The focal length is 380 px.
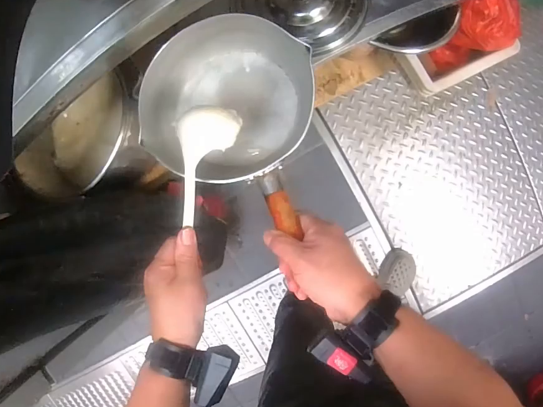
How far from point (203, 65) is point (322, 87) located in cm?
61.0

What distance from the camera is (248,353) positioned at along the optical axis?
133.8 centimetres

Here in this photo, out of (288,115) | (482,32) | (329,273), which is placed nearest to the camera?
(329,273)

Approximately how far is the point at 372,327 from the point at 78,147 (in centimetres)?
63.1

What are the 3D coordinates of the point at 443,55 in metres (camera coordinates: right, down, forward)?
(0.408, -0.373, 0.813)

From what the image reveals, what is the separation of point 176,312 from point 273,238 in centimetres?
12.8

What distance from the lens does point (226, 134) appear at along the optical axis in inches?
14.38

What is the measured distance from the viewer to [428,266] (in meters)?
1.23

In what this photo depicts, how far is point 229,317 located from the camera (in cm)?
135.0

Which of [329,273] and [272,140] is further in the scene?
[272,140]

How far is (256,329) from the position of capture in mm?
1307

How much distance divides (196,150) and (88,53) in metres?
0.14

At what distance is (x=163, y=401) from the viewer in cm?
34.5

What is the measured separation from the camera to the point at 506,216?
1159 mm

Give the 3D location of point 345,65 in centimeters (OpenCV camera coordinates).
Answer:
(20.3, -39.3, 101.7)

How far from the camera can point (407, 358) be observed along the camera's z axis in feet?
1.03

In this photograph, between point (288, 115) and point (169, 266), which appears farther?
point (288, 115)

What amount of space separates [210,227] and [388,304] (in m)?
0.78

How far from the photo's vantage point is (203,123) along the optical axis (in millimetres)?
362

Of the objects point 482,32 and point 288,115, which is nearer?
point 288,115

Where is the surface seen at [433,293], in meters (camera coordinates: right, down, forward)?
(0.573, 0.303, 1.233)

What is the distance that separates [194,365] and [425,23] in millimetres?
750

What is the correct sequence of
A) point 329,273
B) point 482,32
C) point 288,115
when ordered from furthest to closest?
point 482,32, point 288,115, point 329,273
